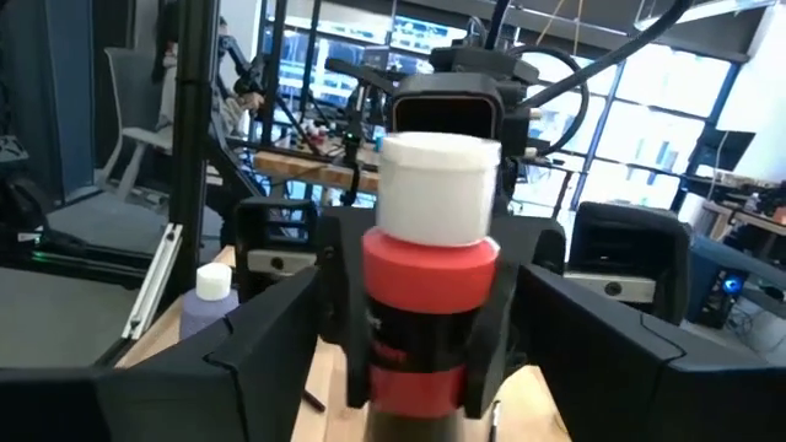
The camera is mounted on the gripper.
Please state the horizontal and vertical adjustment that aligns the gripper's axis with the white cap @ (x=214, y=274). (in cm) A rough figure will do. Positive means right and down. -16, 10
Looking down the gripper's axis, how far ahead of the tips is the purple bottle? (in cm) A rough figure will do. 19
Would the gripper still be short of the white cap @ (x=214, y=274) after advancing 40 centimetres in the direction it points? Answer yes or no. no
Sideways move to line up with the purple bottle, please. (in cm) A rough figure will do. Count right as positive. -16
